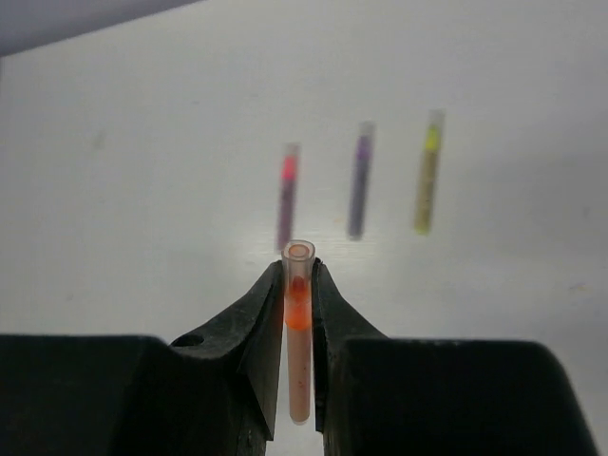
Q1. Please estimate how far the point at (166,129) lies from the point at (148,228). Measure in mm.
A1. 130 millimeters

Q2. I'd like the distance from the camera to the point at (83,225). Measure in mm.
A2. 511 millimeters

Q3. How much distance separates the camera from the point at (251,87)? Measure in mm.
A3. 443 millimeters

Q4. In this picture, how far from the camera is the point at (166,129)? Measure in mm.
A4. 481 millimeters

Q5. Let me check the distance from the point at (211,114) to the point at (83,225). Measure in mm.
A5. 241 millimeters

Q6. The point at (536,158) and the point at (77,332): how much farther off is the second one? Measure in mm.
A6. 162 millimeters

